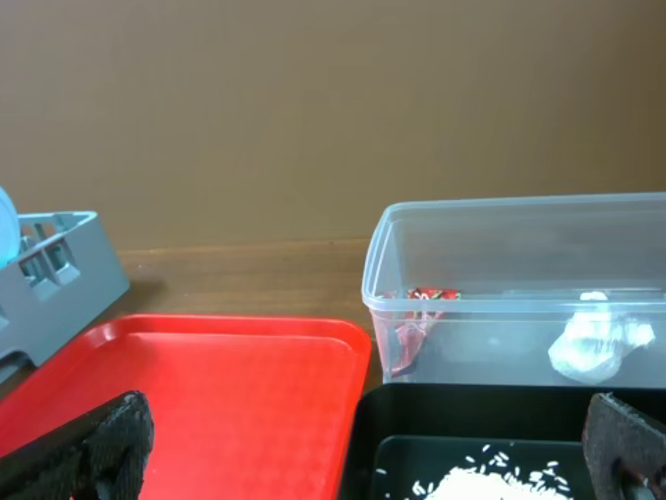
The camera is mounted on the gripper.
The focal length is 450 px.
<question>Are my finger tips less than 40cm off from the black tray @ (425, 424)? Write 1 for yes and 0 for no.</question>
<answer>1</answer>
